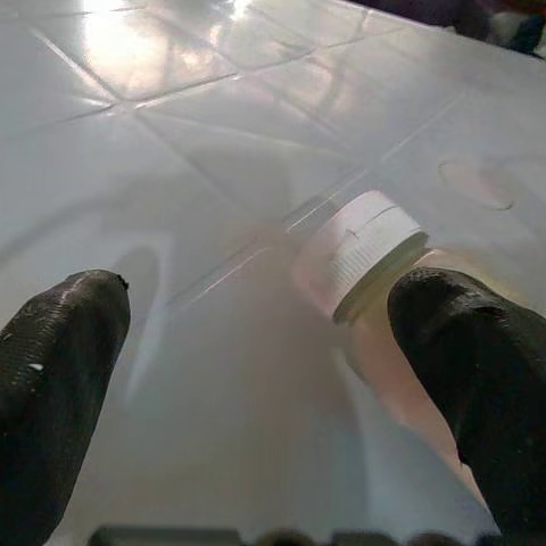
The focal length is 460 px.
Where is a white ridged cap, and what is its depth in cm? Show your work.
Position in the image: (369, 230)
Opposite edges: (303, 292), (402, 210)
Span in pixels = √((402 − 303)² + (292 − 210)²) = 129 px
Real span ≈ 3.8 cm
Depth = focal length × real span ÷ span in pixels = 460 × 3.8 ÷ 129 = 13.6 cm
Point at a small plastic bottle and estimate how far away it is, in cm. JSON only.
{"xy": [348, 267], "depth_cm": 12.3}
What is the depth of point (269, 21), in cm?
39.7
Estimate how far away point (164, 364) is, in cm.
12.9
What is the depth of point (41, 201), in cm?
16.7
